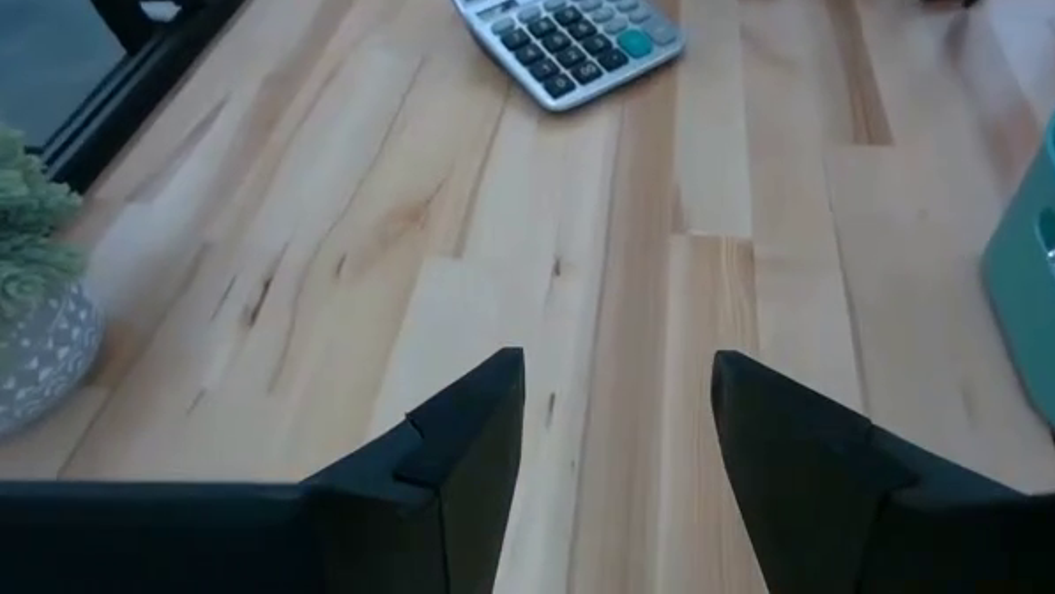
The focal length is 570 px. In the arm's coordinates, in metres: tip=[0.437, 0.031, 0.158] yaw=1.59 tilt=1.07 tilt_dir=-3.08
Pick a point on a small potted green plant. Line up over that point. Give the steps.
Small potted green plant: pixel (41, 198)
Where the gripper would land: (631, 581)
Error right in the picture: about -0.229 m
Error up in the picture: about 0.119 m
Picture right, in the arm's axes = (cos(yaw), sin(yaw)) = (cos(1.59), sin(1.59)) = (-0.019, 1.000)
Picture up, in the arm's axes = (-sin(yaw), cos(yaw)) = (-1.000, -0.019)
Move = error right * picture right + error up * picture up = -0.229 * (-0.019, 1.000) + 0.119 * (-1.000, -0.019) = (-0.115, -0.231) m
Goal = tip + move = (0.437, 0.031) + (-0.115, -0.231) = (0.322, -0.200) m
Distance to move = sqrt((-0.115)^2 + (-0.231)^2) = 0.258 m
Lined up to begin with (within 0.02 m)? 0.258 >= 0.02, so no
